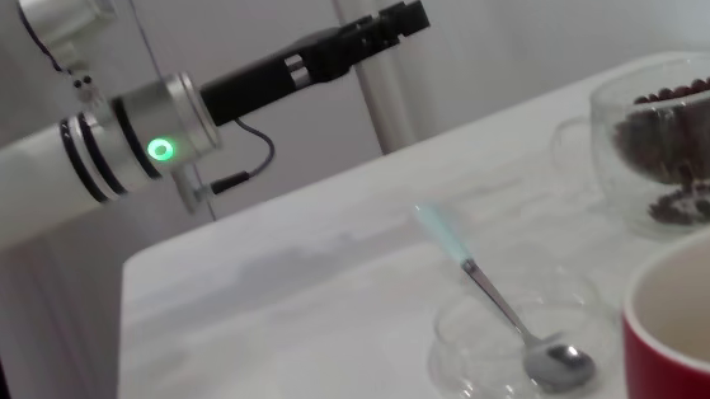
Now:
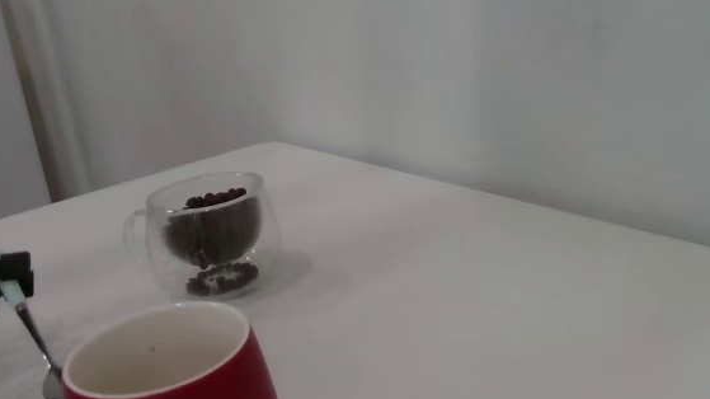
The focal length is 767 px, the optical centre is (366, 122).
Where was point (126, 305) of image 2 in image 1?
[564, 241]
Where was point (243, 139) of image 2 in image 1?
[609, 59]
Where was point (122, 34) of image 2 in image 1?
out of view
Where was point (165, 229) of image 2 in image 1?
[622, 133]
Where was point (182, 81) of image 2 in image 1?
[524, 5]
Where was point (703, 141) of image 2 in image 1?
out of view
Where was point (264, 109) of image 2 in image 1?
[642, 17]
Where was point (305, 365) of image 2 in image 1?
out of view
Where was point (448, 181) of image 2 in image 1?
out of view
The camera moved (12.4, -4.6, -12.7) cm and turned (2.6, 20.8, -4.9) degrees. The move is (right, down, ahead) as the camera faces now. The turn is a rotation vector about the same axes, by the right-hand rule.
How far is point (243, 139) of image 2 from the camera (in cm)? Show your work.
Same point in image 1: (609, 59)
Lens distortion: small
Corrected for the turn = (609, 59) rotated by (-2.6, -20.8, 4.9) degrees = (326, 105)
Disparity in x = 326 − 243 = 83 px
Pixels from centre = 326 − 366 = -40 px
Depth = (focal length × move right − pixels from centre × move ahead) ÷ disparity = (767 × 12.4 − (-40) × (-12.7)) ÷ 83 = (9510.8 − 508) ÷ 83 = 9002.8 ÷ 83 = 108.5 cm
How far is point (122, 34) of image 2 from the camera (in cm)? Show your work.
Same point in image 1: out of view, so can't triangulate
Estimated depth ≈ 133.1 cm
